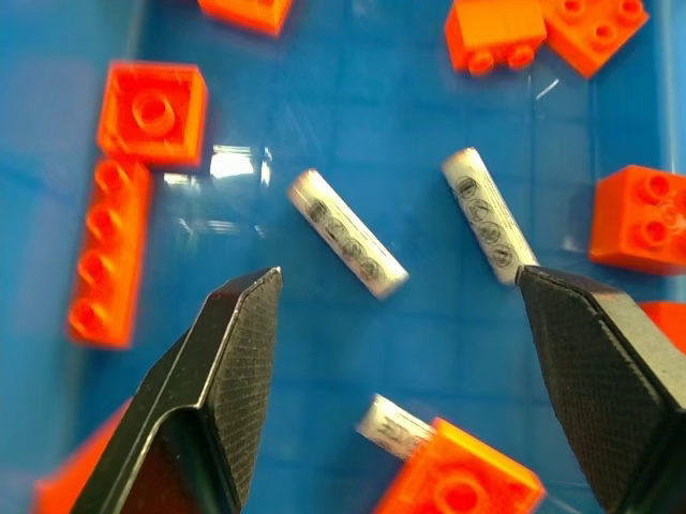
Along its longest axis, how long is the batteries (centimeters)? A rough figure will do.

Around 5cm, longest side.

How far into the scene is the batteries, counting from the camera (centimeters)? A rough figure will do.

Approximately 14cm.

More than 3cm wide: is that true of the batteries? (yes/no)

no

